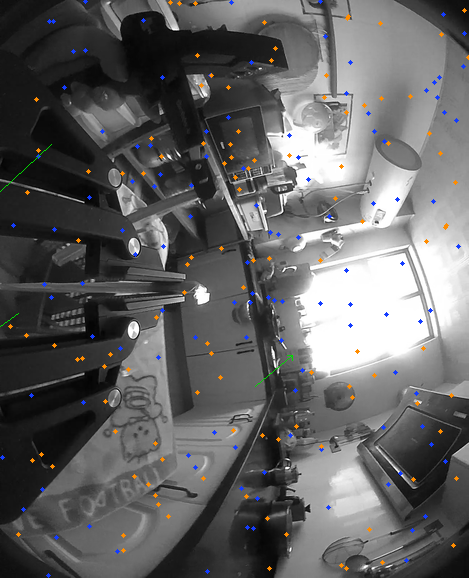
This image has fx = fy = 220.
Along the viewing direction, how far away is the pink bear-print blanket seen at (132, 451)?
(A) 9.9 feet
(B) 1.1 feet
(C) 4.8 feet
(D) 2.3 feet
(B)

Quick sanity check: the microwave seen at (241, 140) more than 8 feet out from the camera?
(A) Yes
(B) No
(B)

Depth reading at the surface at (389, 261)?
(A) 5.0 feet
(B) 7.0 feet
(B)

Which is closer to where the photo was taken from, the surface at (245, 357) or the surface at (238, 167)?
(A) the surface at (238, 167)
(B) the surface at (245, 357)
(A)

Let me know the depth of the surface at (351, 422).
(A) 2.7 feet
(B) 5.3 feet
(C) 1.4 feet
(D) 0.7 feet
(B)

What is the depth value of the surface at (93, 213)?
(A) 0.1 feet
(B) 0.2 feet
(B)

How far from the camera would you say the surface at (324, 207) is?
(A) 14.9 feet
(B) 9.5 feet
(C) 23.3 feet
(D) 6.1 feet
(D)

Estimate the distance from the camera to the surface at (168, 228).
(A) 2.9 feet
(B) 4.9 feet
(B)

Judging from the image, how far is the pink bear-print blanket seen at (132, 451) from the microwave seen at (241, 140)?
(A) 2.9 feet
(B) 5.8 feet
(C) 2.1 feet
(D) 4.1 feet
(D)

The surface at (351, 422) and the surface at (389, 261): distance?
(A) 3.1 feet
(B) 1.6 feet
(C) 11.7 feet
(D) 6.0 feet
(D)

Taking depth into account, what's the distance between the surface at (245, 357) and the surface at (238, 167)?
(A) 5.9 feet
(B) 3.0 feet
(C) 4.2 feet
(C)

